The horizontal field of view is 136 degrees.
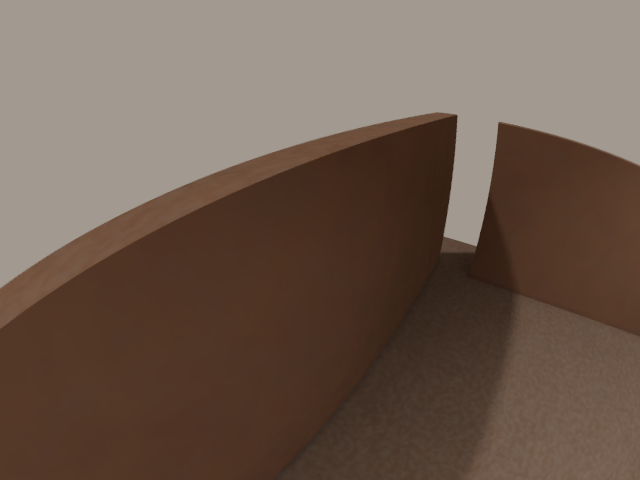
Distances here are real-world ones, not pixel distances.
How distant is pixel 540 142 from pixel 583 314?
1833mm

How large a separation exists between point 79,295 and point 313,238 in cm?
62.6

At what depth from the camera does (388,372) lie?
1.766 m

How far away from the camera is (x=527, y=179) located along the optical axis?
1.771 m

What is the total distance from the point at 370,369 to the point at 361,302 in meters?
0.865

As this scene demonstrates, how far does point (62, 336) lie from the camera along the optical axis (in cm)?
28.6

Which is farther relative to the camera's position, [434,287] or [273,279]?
[434,287]

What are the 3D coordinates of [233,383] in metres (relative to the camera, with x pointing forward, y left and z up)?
(0.678, 0.251, -0.417)

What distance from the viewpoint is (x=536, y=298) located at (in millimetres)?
2098

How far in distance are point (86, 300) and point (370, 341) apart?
5.147 feet

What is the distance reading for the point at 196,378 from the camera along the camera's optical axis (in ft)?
1.842

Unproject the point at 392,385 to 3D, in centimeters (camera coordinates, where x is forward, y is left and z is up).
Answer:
(166.7, -51.4, -103.1)

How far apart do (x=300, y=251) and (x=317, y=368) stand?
628mm

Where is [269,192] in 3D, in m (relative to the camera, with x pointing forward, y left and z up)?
(0.610, 0.117, 0.110)

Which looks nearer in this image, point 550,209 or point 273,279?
point 273,279

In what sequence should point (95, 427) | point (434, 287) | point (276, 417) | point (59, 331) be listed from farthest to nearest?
point (434, 287) → point (276, 417) → point (95, 427) → point (59, 331)

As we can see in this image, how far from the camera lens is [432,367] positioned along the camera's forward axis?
174.3 centimetres

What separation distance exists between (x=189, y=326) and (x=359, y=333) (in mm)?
1051

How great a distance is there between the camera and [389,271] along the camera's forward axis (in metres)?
1.482

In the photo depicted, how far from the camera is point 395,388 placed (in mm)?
1643

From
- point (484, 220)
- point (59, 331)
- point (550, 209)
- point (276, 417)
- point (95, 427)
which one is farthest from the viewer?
point (484, 220)

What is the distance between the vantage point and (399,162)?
1.184m

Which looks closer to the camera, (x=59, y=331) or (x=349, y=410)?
(x=59, y=331)
